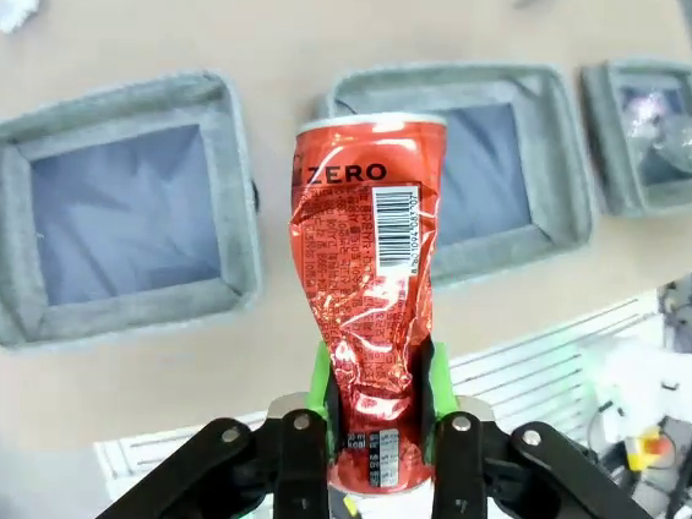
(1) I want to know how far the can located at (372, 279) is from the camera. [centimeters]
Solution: 13.1 centimeters.
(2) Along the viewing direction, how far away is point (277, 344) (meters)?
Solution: 0.463 meters.
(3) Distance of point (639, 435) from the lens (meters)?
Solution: 0.681 meters.
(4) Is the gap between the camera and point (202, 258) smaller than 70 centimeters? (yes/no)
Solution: Yes.
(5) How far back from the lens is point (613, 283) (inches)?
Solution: 21.8 inches.
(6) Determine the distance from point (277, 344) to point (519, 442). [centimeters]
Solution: 38.9 centimeters.
